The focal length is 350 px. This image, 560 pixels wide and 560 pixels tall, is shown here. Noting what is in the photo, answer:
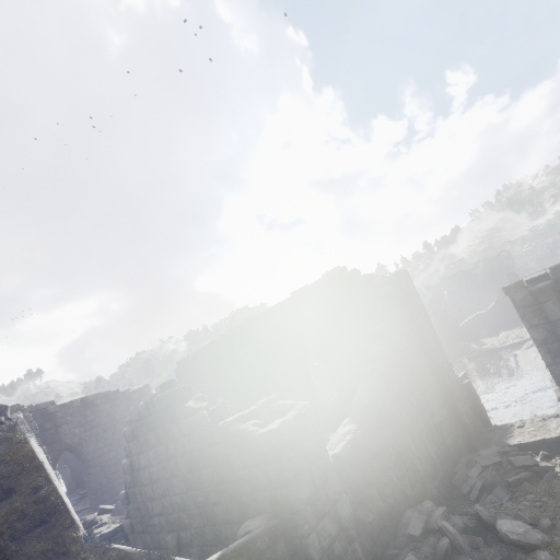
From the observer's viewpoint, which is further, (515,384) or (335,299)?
(515,384)

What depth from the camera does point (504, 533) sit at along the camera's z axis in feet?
21.9

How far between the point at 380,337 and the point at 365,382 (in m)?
1.93

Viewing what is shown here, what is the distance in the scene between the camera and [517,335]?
37.2 metres

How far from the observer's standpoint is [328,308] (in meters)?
17.0

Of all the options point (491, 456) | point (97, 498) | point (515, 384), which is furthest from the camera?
point (515, 384)

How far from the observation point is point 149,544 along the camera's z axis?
9.82m

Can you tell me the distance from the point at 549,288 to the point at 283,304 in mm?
11870

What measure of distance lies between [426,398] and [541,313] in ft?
15.5

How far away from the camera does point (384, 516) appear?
799 cm

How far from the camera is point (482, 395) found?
30847 millimetres

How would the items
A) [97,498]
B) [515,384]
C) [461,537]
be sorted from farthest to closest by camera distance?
[515,384] > [97,498] > [461,537]

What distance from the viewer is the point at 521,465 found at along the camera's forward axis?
979 centimetres

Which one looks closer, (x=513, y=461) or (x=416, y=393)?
(x=513, y=461)

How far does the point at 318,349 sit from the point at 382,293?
17.5 ft

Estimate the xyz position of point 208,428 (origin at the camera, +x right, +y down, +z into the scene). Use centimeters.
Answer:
(-161, 344, 811)

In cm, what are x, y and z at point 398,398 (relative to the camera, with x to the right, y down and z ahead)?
(382, 383, 1085)

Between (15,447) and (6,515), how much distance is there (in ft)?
2.22

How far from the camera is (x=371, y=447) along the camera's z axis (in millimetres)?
8716

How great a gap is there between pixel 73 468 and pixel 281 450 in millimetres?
30465

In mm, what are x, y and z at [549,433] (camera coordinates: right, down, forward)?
(9102, 5225, 11069)

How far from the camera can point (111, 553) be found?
4.38 m
